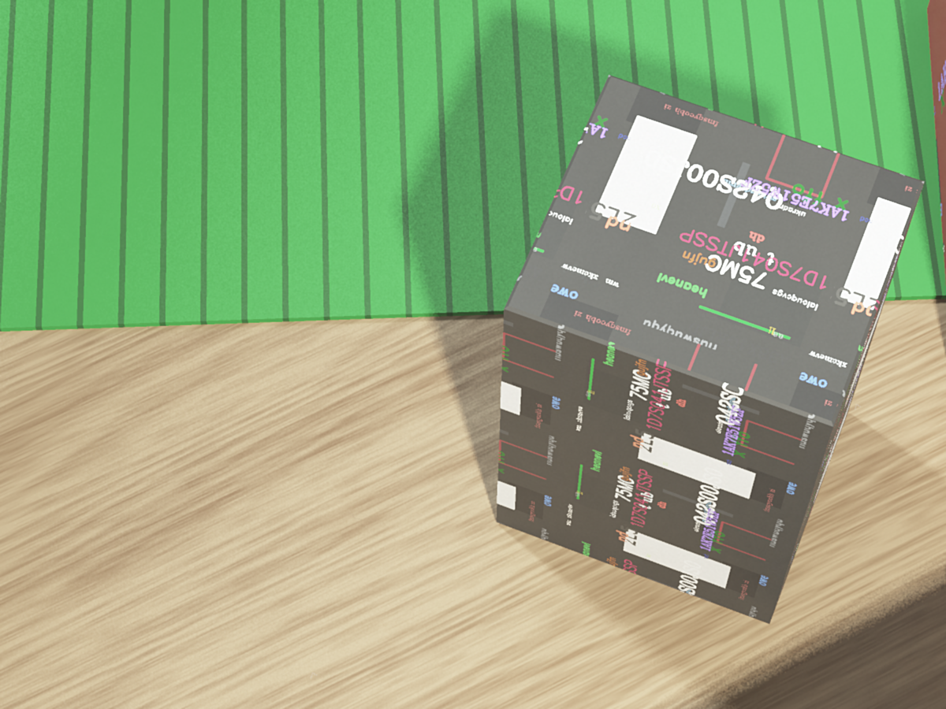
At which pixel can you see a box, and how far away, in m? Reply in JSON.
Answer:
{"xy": [691, 343], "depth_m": 0.561}

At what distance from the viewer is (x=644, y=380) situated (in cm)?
56.9

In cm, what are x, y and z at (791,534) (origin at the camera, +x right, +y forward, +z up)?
(7.8, 61.0, -4.4)

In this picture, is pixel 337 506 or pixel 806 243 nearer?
pixel 806 243

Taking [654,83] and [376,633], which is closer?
[376,633]

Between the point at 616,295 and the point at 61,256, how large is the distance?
0.211 metres

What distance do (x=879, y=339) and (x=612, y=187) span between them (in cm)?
15.5

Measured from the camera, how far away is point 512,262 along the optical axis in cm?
71.3

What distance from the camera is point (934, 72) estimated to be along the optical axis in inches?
28.98

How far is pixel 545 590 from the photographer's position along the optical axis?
2.199ft

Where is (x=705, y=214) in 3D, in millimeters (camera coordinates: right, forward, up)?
(54, 576, 33)

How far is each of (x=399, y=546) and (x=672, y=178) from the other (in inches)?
5.89

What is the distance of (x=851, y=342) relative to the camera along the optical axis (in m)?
0.561

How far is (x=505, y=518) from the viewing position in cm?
67.3

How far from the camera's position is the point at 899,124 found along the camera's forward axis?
2.409 feet

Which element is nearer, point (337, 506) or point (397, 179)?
point (337, 506)

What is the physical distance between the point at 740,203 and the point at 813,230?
0.018m

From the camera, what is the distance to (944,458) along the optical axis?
68.8cm
